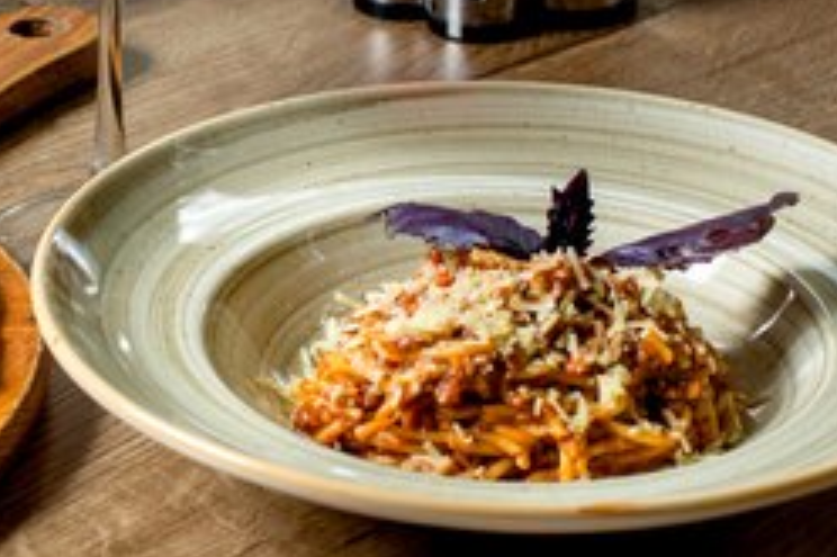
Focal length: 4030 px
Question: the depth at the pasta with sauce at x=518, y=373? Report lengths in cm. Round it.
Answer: 111 centimeters

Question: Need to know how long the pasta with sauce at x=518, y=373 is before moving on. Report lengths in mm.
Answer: 122 millimeters

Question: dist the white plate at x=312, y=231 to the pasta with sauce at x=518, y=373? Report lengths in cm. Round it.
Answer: 12 centimeters

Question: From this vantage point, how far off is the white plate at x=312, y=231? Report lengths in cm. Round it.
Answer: 122 centimeters

